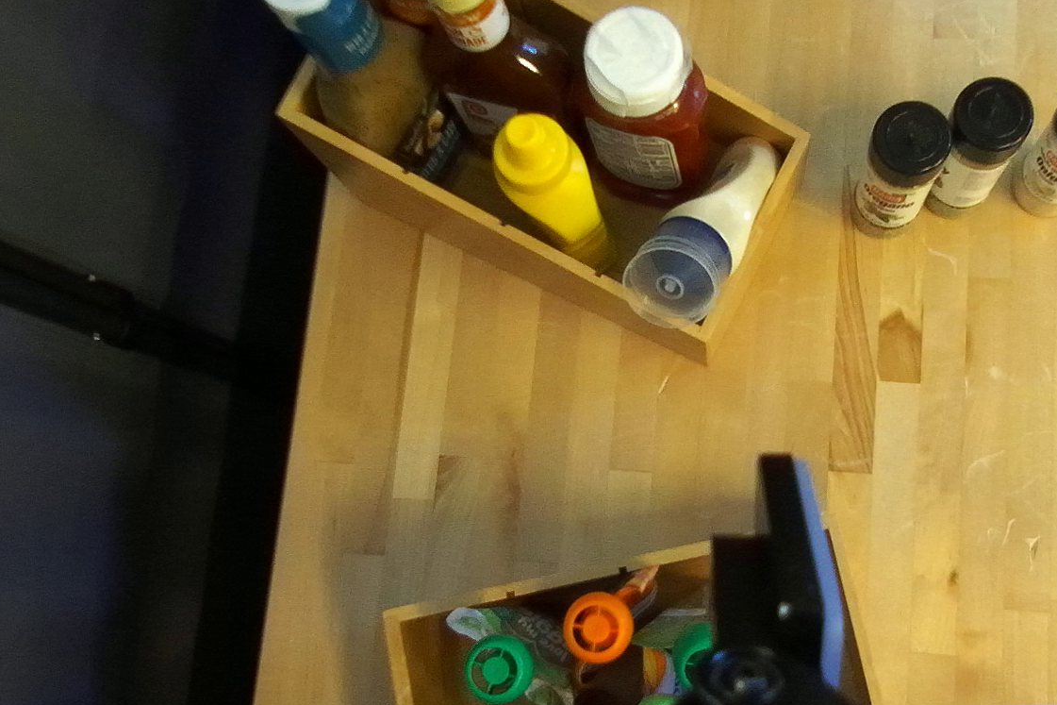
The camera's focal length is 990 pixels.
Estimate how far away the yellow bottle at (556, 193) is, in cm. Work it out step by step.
Physical size ≈ 3.9 cm
Endpoints: (531, 215), (586, 170)
Size in pixels = √((586 - 531)² + (215 - 170)²) = 71 px
Depth = focal length · physical size / size in pixels = 990 · 3.9 / 71 = 54.4 cm
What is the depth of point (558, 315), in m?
0.66
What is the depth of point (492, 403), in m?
0.65
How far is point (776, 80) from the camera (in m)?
0.68
